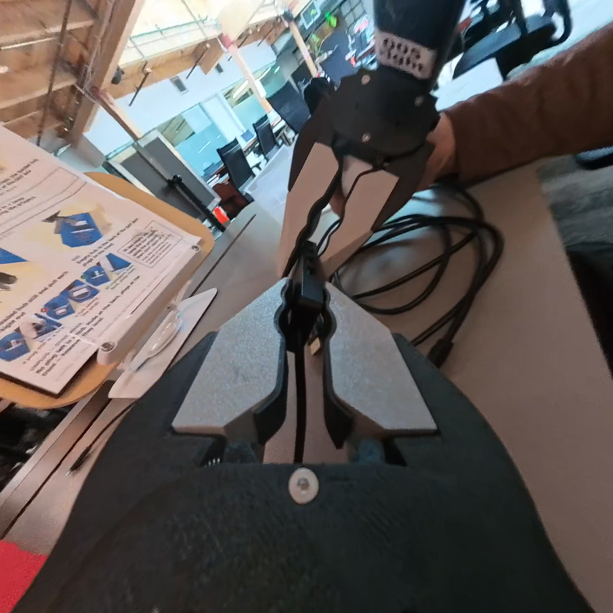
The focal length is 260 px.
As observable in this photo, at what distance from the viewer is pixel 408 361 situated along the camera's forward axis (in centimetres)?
8.3

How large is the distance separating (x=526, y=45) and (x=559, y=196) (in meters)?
0.908

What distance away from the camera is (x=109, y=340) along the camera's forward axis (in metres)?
0.299

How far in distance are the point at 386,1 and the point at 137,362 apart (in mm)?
556

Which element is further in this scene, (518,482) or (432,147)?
(432,147)

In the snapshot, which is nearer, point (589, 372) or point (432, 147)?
point (589, 372)

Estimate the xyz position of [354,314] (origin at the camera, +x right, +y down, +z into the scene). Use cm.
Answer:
(1.9, 0.3, 10.4)

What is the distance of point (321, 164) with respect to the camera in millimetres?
184

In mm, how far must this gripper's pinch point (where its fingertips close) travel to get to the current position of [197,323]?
355

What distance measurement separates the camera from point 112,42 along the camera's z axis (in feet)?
12.922

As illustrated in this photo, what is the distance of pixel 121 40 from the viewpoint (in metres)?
3.895

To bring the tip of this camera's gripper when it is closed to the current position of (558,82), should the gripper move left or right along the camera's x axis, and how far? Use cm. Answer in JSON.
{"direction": "right", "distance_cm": 20.3}

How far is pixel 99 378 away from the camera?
0.295m

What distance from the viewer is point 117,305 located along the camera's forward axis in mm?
336

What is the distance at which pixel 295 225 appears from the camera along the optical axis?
0.184 meters

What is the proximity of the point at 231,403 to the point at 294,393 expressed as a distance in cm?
15.5

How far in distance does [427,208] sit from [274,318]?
0.259 metres

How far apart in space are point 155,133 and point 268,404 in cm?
116.9

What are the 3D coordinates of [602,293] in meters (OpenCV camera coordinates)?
(0.308, -0.014, 0.267)

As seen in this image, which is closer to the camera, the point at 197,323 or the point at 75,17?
the point at 197,323

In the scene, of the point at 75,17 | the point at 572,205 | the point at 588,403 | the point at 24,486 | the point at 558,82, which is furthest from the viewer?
the point at 75,17

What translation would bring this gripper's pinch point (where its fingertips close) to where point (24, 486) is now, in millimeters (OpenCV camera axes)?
(-442, 298, 252)

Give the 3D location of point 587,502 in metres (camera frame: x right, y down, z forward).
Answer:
(0.106, 0.074, 0.097)

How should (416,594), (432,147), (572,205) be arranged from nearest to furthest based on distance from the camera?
(416,594)
(432,147)
(572,205)

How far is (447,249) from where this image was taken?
0.213 m

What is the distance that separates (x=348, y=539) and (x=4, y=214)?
0.525 m

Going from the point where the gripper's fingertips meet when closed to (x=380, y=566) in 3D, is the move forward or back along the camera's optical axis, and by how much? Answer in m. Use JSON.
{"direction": "back", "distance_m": 0.112}
